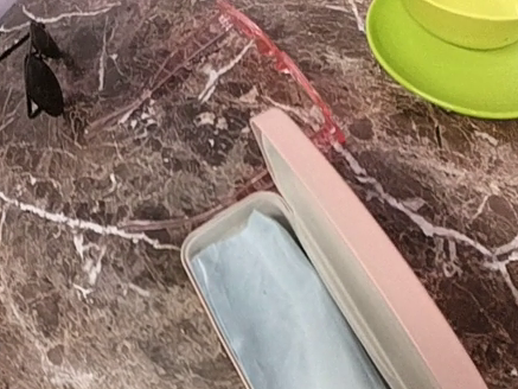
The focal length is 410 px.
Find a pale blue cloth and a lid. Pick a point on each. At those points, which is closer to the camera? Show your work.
Pale blue cloth: pixel (318, 384), depth: about 19.9 cm
Lid: pixel (368, 276), depth: about 13.4 cm
Comparison: 13.4 < 19.9
Answer: lid
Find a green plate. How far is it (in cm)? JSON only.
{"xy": [510, 82], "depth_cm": 20.5}
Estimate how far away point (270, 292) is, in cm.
22.4
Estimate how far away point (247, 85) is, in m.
0.279
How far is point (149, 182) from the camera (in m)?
0.282
